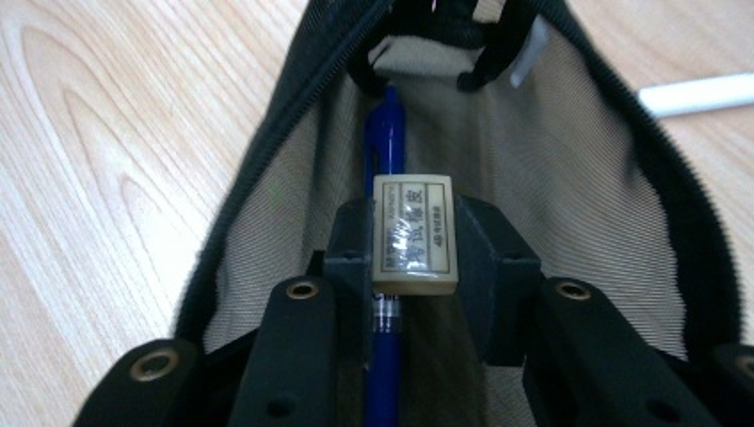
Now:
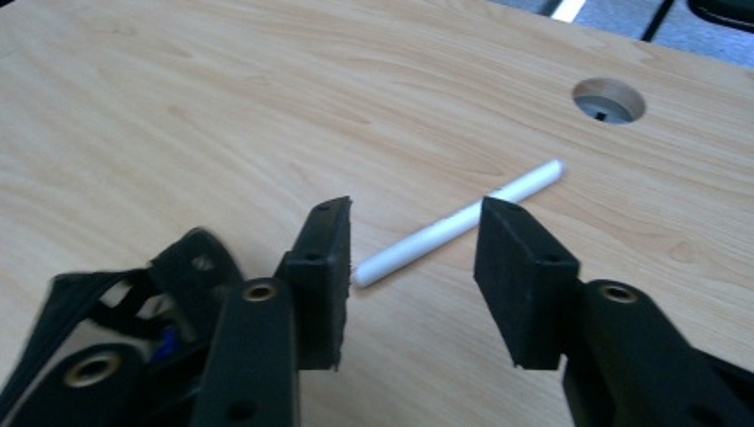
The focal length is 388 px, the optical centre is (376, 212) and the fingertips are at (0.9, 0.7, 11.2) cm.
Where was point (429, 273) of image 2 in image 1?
[711, 133]
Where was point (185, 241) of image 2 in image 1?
out of view
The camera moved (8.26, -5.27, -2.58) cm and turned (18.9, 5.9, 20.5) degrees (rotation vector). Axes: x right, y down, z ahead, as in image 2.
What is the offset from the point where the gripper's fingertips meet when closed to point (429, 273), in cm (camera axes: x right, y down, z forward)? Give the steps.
Match in image 1: (711, 133)
Lens distortion: small
With the camera's turn undone = (711, 133) rotated by (-18.9, -5.9, -20.5) degrees = (612, 169)
Parallax in x = 612 - 429 = 183 px
Pixels from centre = 612 - 376 = 236 px
Depth = (focal length × move right - pixels from centre × move ahead) / parallax = (388 × 8.26 - 236 × (-2.58)) / 183 = (3204.88 - (-608.88)) / 183 = 3813.76 / 183 = 20.8 cm
Right of the camera = (x - centre x) × depth / focal length = (429 - 376) × 20.8 / 388 = 2.8 cm
Down from the camera = (y - centre y) × depth / focal length = (273 - 212) × 20.8 / 388 = 3.3 cm
From the fingertips = (right, down, depth) - fingertips = (2.8, 3.3, 20.8) - (0.9, 0.7, 11.2) = (1.9, 2.6, 9.6) cm
If I closed now, would that point be between the fingertips? no
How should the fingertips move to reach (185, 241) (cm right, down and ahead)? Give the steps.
Match in image 1: out of view, so can't triangulate
Depth by eye ≈ 15.8 cm
Right of the camera = (x - centre x) × depth / focal length = (185 - 376) × 15.8 / 388 = -7.8 cm
Down from the camera = (y - centre y) × depth / focal length = (241 - 212) × 15.8 / 388 = 1.2 cm
From the fingertips = (right, down, depth) - fingertips = (-7.8, 1.2, 15.8) - (0.9, 0.7, 11.2) = (-8.7, 0.5, 4.6) cm
If I closed now, would that point be between the fingertips? no
